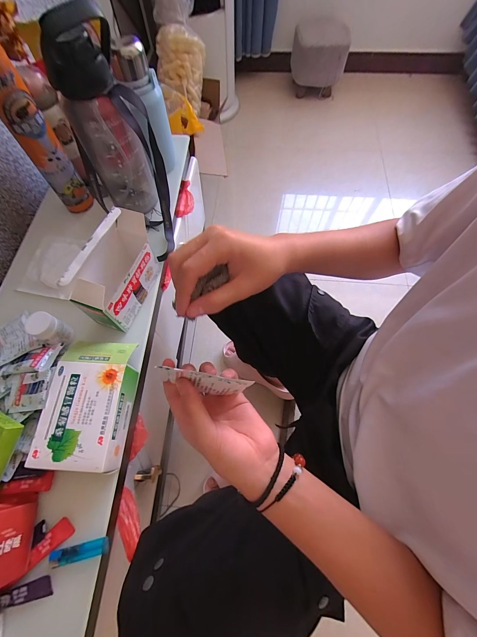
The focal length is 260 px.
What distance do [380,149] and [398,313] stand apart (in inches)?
58.07

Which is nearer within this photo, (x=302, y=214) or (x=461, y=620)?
(x=461, y=620)

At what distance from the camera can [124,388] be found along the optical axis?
1.335 ft

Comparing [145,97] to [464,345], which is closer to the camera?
[464,345]

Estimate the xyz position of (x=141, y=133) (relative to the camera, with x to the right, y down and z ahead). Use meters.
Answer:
(-0.167, -0.316, 0.447)

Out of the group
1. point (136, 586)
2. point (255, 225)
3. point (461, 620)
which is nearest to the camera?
point (461, 620)

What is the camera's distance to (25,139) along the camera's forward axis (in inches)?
17.94

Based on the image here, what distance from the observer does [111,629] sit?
1.530 feet

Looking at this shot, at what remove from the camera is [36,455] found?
14.07 inches

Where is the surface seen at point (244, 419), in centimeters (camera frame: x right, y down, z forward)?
(0.5, 10.5, 27.4)

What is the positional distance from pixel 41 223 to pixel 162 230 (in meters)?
0.271

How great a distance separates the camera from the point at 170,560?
1.111 ft

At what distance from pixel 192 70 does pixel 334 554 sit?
1448 mm

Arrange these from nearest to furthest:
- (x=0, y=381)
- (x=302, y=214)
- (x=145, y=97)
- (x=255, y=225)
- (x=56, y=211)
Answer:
(x=0, y=381) → (x=145, y=97) → (x=56, y=211) → (x=255, y=225) → (x=302, y=214)

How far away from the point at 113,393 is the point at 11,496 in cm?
21.2

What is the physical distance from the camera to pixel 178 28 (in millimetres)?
971

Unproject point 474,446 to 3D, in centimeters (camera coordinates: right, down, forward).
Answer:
(17.7, 9.6, 20.5)

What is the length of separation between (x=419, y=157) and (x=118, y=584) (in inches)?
75.78

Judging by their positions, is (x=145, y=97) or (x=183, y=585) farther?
(x=145, y=97)

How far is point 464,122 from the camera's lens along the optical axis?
4.356 feet

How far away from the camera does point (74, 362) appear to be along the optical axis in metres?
0.412

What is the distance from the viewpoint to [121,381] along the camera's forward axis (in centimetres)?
40.0

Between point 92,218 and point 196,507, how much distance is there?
2.100ft
